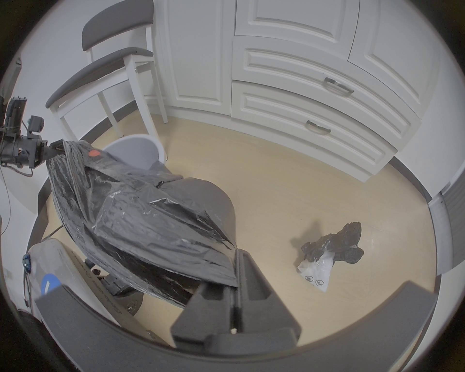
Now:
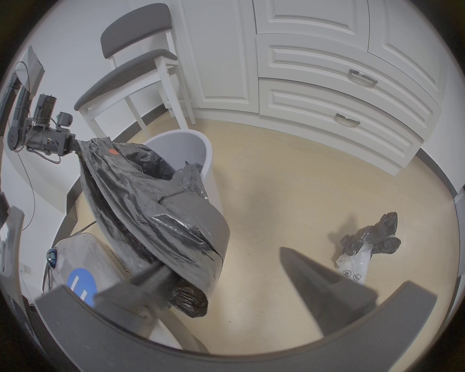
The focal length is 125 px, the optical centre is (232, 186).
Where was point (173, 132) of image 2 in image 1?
[132, 137]
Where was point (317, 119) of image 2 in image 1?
[287, 125]
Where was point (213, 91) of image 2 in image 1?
[187, 90]
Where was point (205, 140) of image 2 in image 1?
[159, 146]
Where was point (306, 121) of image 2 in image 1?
[276, 126]
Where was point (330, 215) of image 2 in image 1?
[294, 221]
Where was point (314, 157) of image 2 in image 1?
[282, 162]
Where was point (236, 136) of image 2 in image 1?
[205, 138]
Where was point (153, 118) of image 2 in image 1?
[125, 114]
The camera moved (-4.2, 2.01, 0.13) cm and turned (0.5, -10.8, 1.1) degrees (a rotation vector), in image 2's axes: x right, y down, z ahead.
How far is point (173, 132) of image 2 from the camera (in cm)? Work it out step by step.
Same point in image 1: (132, 137)
Lens distortion: too large to triangulate
Depth ≈ 25.6 cm
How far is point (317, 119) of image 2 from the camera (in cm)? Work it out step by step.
Same point in image 1: (287, 125)
Lens distortion: too large to triangulate
Depth ≈ 43.9 cm
